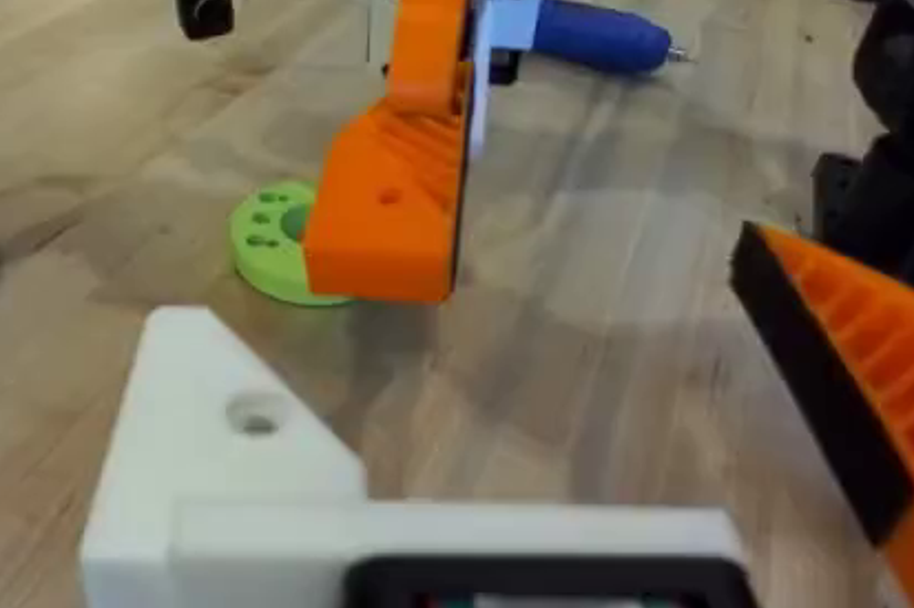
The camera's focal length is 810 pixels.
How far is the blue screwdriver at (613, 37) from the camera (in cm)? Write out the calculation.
Real size ~ 4.7 cm
Endpoints: (606, 72), (619, 11)
Apparent size = sqrt((619 - 606)**2 + (72 - 11)**2) = 62 px
Distance = focal length * real size / apparent size = 810 * 4.7 / 62 = 61.4 cm
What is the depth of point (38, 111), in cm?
52.1
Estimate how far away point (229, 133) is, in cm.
52.5
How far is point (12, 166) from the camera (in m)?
0.470
